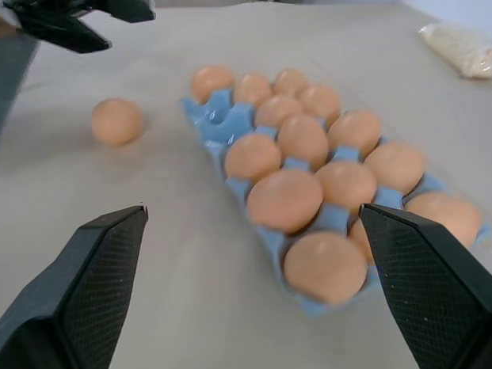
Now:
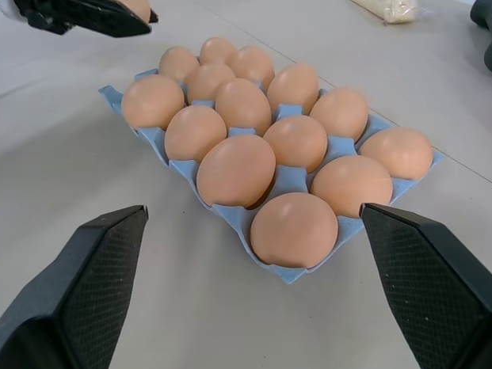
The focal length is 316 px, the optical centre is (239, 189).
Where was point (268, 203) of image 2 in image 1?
[306, 237]
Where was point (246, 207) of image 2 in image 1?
[286, 234]
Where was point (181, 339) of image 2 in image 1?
[203, 337]
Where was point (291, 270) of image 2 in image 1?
[315, 301]
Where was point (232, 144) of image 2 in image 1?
[284, 175]
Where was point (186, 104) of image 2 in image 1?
[252, 127]
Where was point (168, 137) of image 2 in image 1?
[229, 156]
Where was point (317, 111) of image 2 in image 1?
[372, 159]
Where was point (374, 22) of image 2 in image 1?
[453, 77]
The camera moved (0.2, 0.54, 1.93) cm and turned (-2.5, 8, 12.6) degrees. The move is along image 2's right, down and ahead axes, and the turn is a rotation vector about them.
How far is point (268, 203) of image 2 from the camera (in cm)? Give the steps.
Same point in image 1: (306, 237)
Lens distortion: small
Without the rotation = (306, 237) rotated by (2.5, -8, -12.6) degrees = (268, 212)
Disparity in y = 212 - 203 = 9 px, too small to triangulate
Depth ≈ 16.3 cm
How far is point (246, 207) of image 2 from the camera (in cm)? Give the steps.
Same point in image 1: (286, 234)
Lens distortion: small
Without the rotation = (286, 234) rotated by (2.5, -8, -12.6) degrees = (249, 213)
Disparity in y = 213 - 207 = 6 px, too small to triangulate
Depth ≈ 18.1 cm
